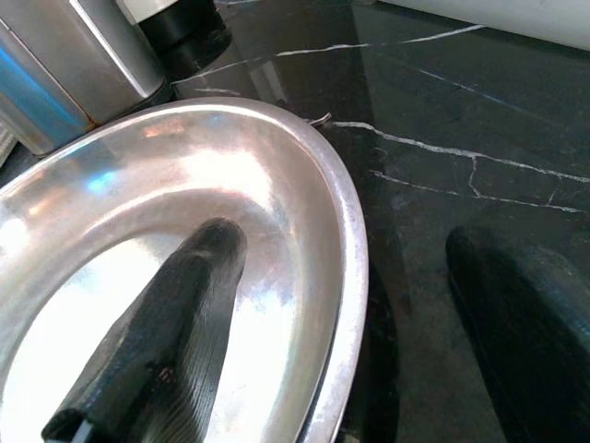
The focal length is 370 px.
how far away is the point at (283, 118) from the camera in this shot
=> about 13.5 centimetres
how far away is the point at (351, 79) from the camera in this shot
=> about 20.3 centimetres
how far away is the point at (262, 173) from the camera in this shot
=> about 15.3 centimetres
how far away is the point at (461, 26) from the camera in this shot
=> about 20.3 centimetres
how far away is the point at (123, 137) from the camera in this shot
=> about 17.5 centimetres
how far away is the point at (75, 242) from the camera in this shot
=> about 17.7 centimetres
